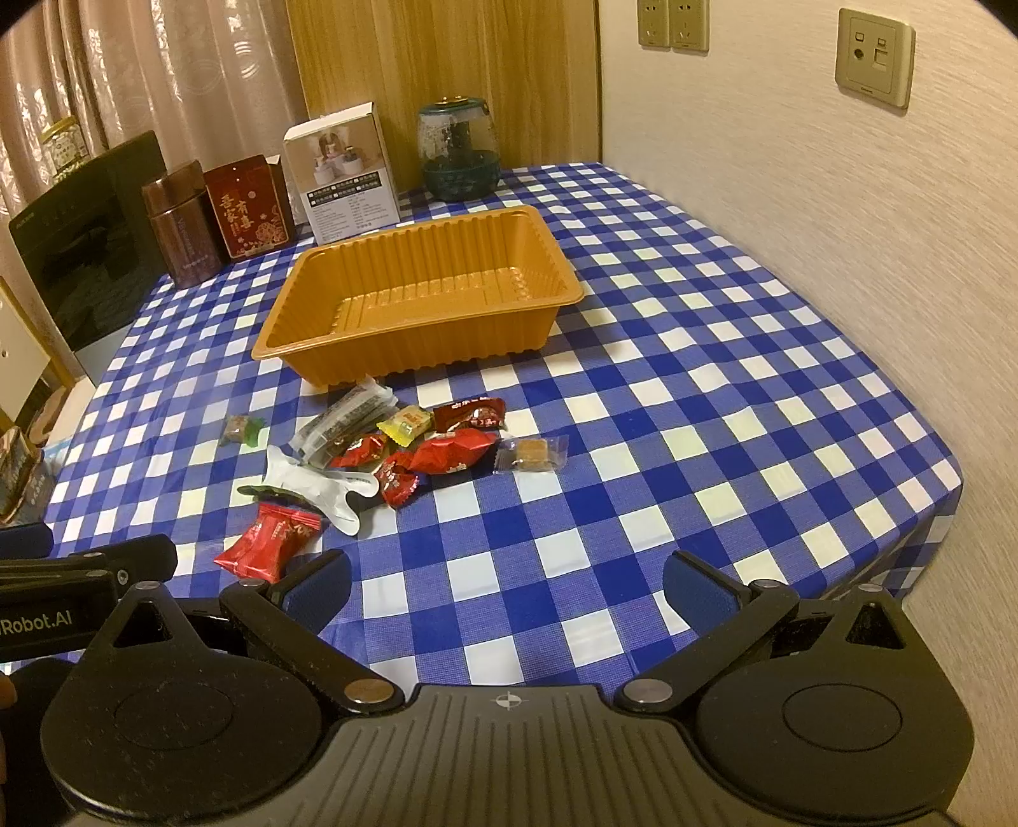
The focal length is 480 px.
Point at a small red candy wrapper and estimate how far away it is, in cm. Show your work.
Pixel: (446, 451)
Endpoints: (409, 465), (497, 437)
Size in the image = √((497 − 409)² + (465 − 437)²) = 92 px
Actual size ≈ 6.0 cm
Distance = focal length × actual size ÷ size in the image = 480 × 6.0 ÷ 92 = 31.3 cm
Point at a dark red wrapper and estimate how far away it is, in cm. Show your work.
Pixel: (485, 411)
Endpoints: (432, 417), (505, 411)
Size in the image = √((505 − 432)² + (417 − 411)²) = 73 px
Actual size ≈ 5.4 cm
Distance = focal length × actual size ÷ size in the image = 480 × 5.4 ÷ 73 = 35.5 cm
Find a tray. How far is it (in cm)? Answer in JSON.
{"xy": [475, 285], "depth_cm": 49.9}
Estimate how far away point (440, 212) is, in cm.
66.3
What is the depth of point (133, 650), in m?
0.052
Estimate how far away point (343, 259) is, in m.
0.487
